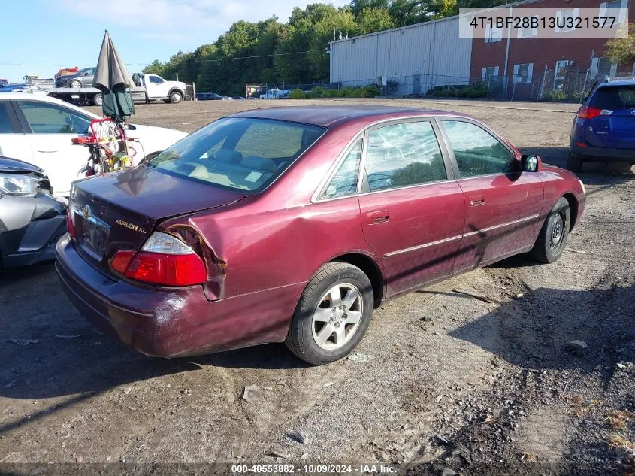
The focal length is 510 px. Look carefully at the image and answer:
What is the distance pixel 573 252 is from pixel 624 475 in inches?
144

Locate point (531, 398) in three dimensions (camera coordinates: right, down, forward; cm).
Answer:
(130, 97, 311)

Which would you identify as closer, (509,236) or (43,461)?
(43,461)

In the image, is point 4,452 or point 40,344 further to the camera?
point 40,344

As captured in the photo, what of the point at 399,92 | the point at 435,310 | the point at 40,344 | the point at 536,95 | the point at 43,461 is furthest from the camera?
the point at 399,92

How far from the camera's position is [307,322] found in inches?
126

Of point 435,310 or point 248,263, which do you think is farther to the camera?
point 435,310

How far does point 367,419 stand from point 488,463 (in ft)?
2.20

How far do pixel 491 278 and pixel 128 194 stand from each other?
345 cm

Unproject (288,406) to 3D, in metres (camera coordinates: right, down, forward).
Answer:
(-0.17, 0.99, 3.02)

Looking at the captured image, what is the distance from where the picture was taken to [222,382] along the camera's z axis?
128 inches

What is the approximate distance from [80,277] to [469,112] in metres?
21.3

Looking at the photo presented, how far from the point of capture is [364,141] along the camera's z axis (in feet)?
11.6

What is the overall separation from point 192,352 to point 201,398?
0.39 metres

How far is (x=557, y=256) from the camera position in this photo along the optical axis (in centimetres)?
541

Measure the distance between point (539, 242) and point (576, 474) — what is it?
9.84 feet

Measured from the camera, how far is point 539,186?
479 centimetres

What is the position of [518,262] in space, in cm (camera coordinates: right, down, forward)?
(211, 26, 539)

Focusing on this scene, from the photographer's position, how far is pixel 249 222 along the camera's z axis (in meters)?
2.86

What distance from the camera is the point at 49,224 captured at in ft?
15.7

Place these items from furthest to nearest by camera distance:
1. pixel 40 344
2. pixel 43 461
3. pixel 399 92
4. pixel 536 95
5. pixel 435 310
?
pixel 399 92
pixel 536 95
pixel 435 310
pixel 40 344
pixel 43 461

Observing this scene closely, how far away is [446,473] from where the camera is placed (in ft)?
8.18

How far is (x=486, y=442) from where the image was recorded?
2.72 m
